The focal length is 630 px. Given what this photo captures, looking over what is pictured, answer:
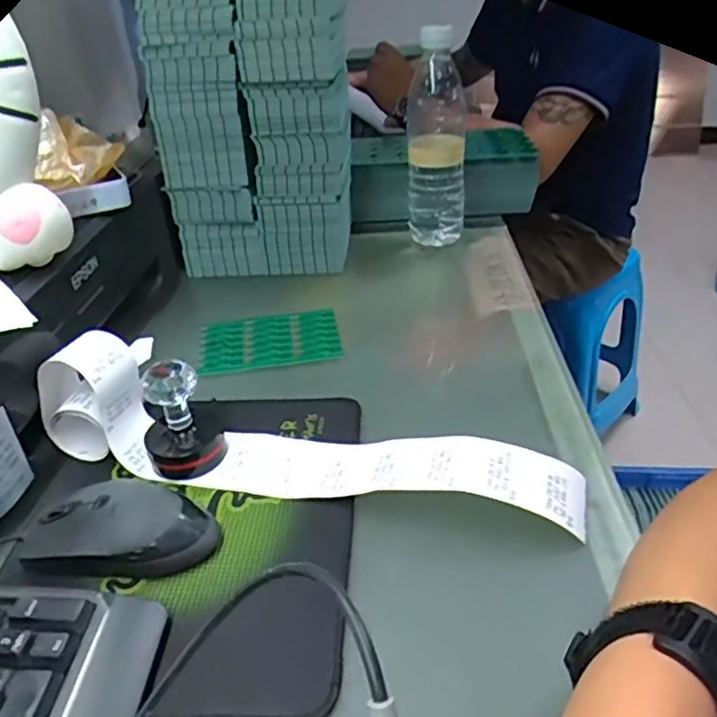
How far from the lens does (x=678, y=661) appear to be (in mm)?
231

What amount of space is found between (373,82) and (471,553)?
98.6 centimetres

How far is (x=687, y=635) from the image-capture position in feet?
0.781

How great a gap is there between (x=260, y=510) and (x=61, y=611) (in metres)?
0.128

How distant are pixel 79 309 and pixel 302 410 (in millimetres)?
190

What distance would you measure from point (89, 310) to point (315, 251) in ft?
0.854

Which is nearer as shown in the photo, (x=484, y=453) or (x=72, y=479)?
(x=484, y=453)

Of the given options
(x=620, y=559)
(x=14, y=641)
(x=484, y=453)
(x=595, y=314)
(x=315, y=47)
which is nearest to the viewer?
(x=14, y=641)

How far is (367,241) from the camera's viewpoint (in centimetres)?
78.9

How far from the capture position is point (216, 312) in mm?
728

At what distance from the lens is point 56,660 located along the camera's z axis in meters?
0.299

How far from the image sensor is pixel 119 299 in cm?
56.7

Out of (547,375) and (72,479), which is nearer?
(72,479)

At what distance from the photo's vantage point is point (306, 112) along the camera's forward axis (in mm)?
614

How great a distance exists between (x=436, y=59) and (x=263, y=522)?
48.9cm

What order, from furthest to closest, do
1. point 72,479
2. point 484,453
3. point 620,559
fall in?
point 72,479, point 484,453, point 620,559

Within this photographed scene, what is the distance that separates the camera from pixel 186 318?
728 mm

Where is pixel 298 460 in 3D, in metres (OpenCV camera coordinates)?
(-0.042, 0.071, 0.444)

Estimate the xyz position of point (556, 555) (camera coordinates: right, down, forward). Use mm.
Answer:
(112, 111, 358)

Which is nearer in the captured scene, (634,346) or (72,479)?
(72,479)

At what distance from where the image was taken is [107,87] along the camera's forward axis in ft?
5.188

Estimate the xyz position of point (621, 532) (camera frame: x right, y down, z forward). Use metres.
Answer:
(0.158, 0.105, 0.382)

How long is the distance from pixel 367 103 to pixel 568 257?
0.448 meters
